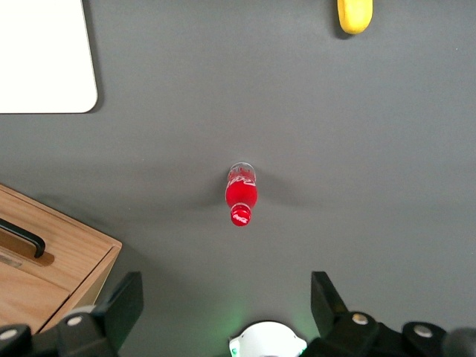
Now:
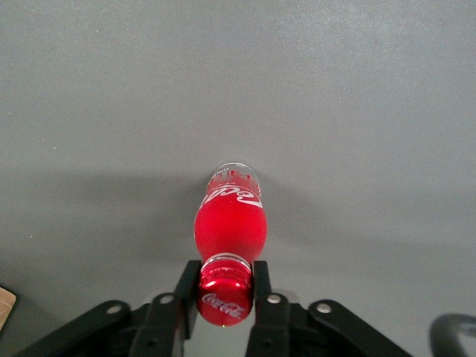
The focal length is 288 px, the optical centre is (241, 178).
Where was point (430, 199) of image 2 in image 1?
[349, 176]
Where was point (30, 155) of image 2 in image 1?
[129, 164]
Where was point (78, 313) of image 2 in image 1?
[156, 251]
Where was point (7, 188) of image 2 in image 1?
[116, 183]
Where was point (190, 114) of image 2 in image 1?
[215, 138]
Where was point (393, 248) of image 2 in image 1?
[331, 205]
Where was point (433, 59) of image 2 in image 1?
[343, 103]
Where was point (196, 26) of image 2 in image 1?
[217, 93]
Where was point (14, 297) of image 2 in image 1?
[121, 243]
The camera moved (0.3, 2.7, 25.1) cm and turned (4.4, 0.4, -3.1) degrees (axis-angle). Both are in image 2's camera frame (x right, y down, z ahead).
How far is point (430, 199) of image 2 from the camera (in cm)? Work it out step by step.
Same point in image 1: (349, 176)
Lens distortion: small
Without the rotation = (349, 176) rotated by (-4.4, -0.4, 3.1) degrees = (346, 204)
Parallax in x = 346 − 430 = -84 px
Pixels from centre = 346 − 241 = 105 px
Depth = (focal length × move right − pixels from centre × move ahead) / parallax = (288 × 0.3 − 105 × 25.1) / (-84) = (86.4 − 2635.5) / (-84) = -2549.1 / (-84) = 30.3 cm
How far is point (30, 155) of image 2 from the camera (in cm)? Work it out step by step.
Same point in image 1: (129, 164)
Lens distortion: small
Without the rotation = (129, 164) rotated by (-4.4, -0.4, 3.1) degrees = (127, 180)
Parallax in x = 127 − 30 = 97 px
Pixels from centre = 127 − 241 = -114 px
Depth = (focal length × move right − pixels from centre × move ahead) / parallax = (288 × 0.3 − (-114) × 25.1) / 97 = (86.4 − (-2861.4)) / 97 = 2947.8 / 97 = 30.4 cm
